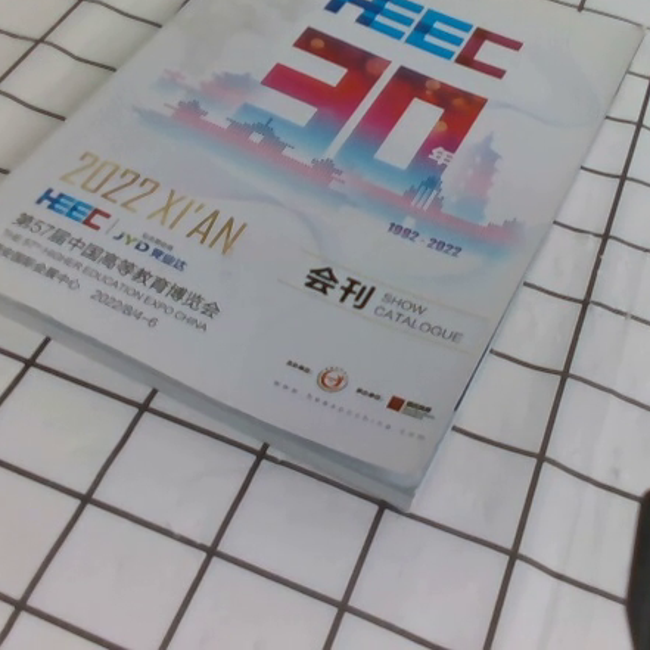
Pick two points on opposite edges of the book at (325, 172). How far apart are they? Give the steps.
Real size ≈ 21.6 cm
Endpoints: (120, 71), (525, 272)
Size in pixels = sqrt((525 - 120)^2 + (272 - 71)^2) = 452 px
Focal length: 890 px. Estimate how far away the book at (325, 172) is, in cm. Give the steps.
Distance from the camera = focal length * real size / size in pixels = 890 * 21.6 / 452 = 42.5 cm
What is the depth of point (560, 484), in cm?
34.2
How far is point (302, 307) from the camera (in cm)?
36.4
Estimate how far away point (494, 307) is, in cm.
37.5
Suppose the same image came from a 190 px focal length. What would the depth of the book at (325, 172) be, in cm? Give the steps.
Distance from the camera = focal length * real size / size in pixels = 190 * 21.6 / 452 = 9.1 cm
